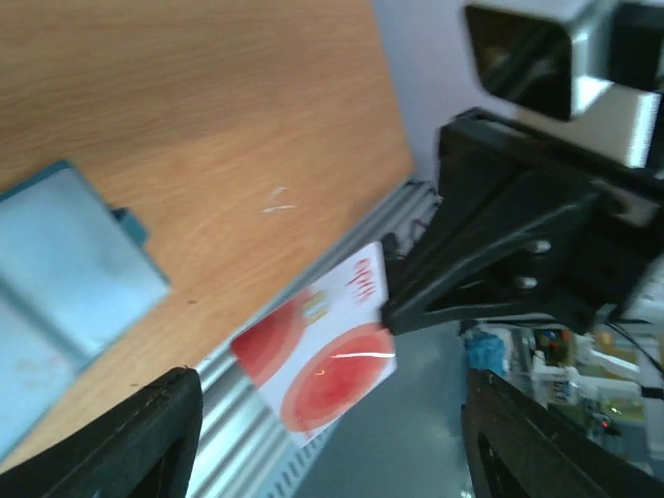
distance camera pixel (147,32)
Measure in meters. 0.298 meters.
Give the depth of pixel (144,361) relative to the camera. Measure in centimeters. 27.4 centimeters.
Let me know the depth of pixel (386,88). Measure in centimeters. 63.9 centimeters.
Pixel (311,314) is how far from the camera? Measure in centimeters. 12.3 centimeters.
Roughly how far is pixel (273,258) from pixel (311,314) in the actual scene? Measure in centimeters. 27.1 centimeters.
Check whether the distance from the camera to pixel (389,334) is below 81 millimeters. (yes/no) No.
